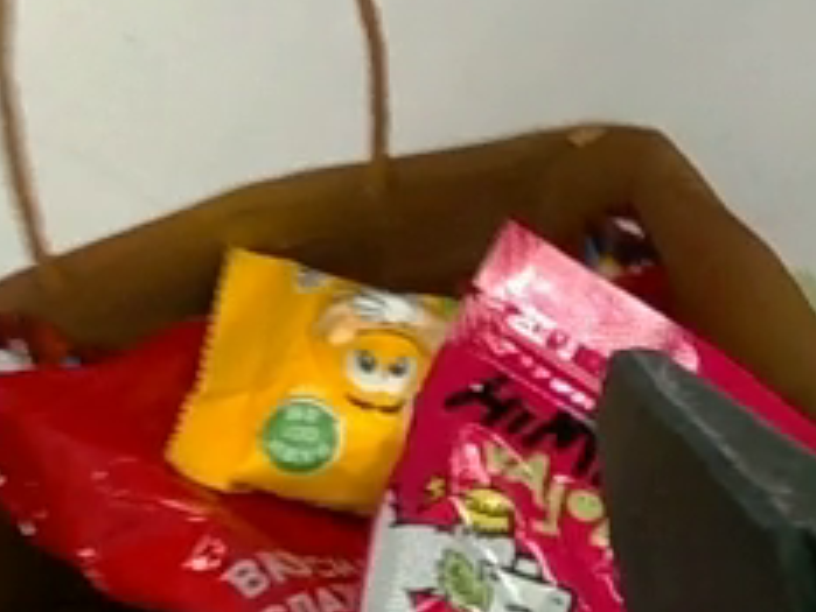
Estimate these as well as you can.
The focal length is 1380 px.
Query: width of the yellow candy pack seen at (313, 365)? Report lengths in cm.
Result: approximately 4.7 cm
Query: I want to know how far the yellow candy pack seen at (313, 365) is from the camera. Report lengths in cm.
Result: approximately 28.3 cm
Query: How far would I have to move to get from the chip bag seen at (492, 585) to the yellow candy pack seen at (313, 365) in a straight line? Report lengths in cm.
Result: approximately 5.8 cm
